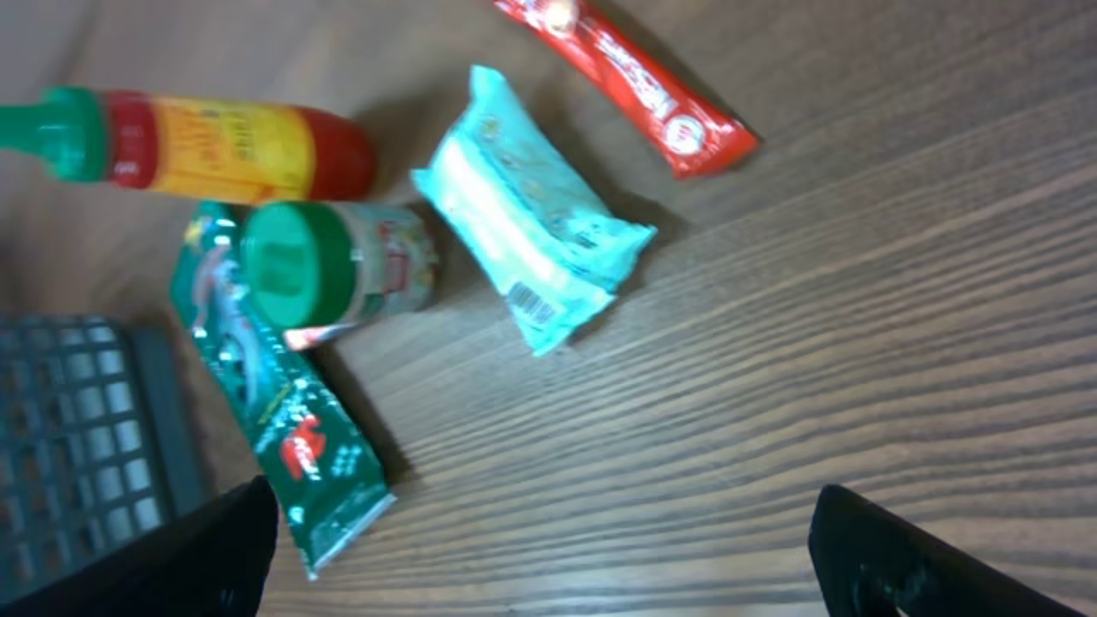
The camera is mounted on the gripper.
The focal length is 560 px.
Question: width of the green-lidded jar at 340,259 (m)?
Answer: 0.060m

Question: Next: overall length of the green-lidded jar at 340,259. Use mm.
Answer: 100mm

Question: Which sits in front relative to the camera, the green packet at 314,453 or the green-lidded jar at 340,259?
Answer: The green-lidded jar

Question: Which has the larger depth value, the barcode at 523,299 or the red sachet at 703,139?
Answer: The barcode

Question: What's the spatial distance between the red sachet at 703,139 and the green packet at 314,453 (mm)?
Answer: 334mm

